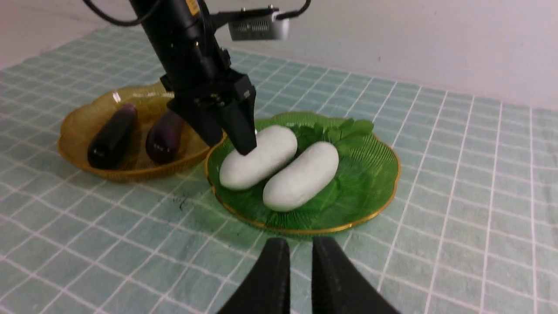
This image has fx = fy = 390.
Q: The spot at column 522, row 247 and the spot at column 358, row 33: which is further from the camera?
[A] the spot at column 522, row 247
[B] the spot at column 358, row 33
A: [B] the spot at column 358, row 33
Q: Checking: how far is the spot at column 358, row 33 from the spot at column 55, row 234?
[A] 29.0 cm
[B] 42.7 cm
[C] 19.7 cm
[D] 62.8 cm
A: [D] 62.8 cm
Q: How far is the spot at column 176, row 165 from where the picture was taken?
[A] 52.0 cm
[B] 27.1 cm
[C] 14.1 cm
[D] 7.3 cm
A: [A] 52.0 cm
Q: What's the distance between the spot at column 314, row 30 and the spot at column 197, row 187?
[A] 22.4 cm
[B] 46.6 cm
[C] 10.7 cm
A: [B] 46.6 cm
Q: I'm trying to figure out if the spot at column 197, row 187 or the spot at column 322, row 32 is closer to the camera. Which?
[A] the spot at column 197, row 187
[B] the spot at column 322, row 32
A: [A] the spot at column 197, row 187
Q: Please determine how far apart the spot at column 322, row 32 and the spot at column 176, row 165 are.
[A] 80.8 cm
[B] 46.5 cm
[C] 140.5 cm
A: [B] 46.5 cm
